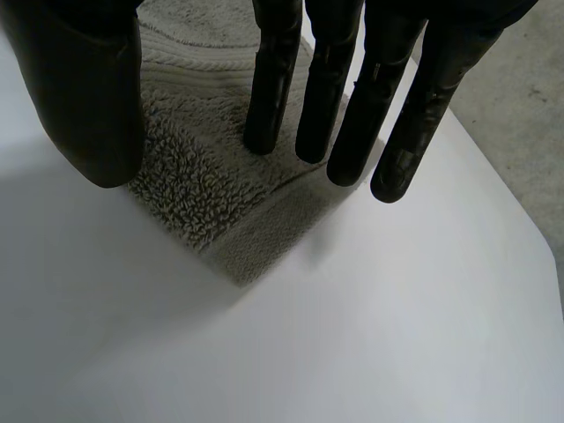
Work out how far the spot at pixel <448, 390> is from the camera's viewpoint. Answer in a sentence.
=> From the lens, the spot at pixel <448, 390> is about 221 millimeters away.
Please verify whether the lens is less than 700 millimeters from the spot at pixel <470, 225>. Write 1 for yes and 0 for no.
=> 1
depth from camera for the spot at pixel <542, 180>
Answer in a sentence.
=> In this image, the depth of the spot at pixel <542, 180> is roughly 562 millimeters.
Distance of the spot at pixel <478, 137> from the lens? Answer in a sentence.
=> The estimated depth of the spot at pixel <478, 137> from the camera is 591 millimeters.
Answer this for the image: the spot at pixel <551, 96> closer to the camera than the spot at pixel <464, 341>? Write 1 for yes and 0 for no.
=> 0
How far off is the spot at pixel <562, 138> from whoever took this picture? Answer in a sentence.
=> The spot at pixel <562, 138> is at a depth of 530 millimeters.
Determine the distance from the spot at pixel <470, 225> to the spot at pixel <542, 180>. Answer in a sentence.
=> The straight-line distance between the spot at pixel <470, 225> and the spot at pixel <542, 180> is 285 millimeters.
